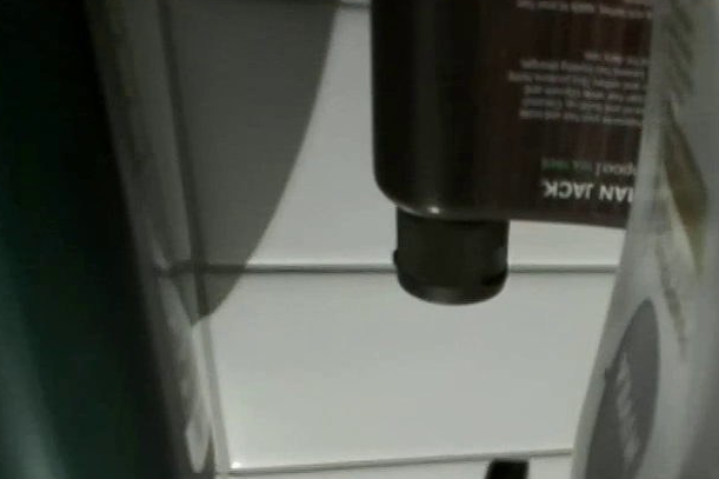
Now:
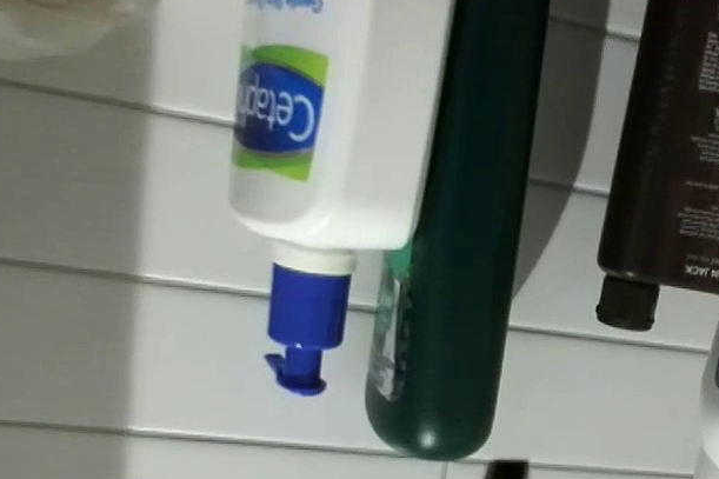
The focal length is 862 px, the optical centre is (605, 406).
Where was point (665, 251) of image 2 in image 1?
[494, 161]
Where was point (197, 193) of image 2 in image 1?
out of view
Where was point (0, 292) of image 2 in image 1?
out of view
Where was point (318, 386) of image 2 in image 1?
out of view
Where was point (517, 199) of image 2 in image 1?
[93, 88]
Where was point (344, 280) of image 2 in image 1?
out of view
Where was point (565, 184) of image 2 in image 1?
out of view
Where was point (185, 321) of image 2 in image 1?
out of view
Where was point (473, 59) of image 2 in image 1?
out of view
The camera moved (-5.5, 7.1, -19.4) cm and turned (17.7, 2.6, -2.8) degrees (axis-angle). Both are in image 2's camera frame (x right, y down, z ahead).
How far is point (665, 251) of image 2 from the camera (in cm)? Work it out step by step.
Same point in image 1: (494, 161)
Lens distortion: small
Without the rotation = (494, 161) rotated by (-17.7, -2.6, 2.8) degrees = (464, 427)
Parallax in x = 464 - 665 = -201 px
Pixels from centre = 464 - 605 = -141 px
Depth = (focal length * move right - pixels from centre * move ahead) / parallax = (862 * (-5.5) - (-141) * (-19.4)) / (-201) = (-4741 - 2735.4) / (-201) = -7476.4 / (-201) = 37.2 cm
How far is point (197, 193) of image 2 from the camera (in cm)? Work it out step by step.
Same point in image 1: out of view, so can't triangulate
Depth by eye: about 37.6 cm
